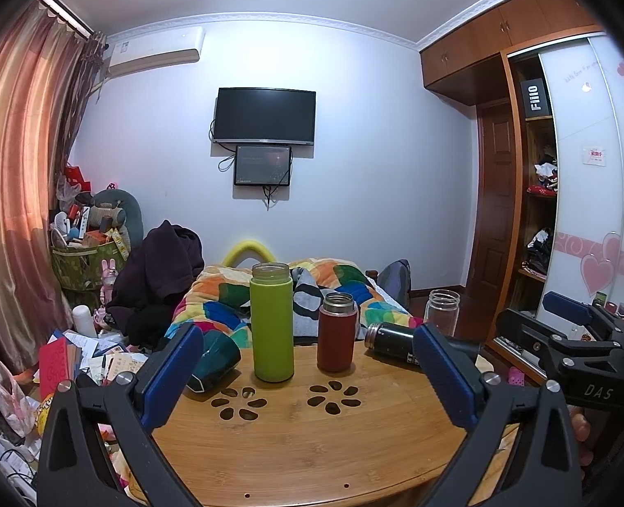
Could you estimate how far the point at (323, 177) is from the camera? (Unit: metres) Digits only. 1.861
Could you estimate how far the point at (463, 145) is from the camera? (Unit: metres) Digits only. 2.074
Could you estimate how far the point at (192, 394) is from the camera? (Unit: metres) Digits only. 0.298
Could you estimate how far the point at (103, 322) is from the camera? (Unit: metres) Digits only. 0.730
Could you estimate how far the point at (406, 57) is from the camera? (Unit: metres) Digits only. 1.744
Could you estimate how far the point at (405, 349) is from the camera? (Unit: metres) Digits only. 0.386
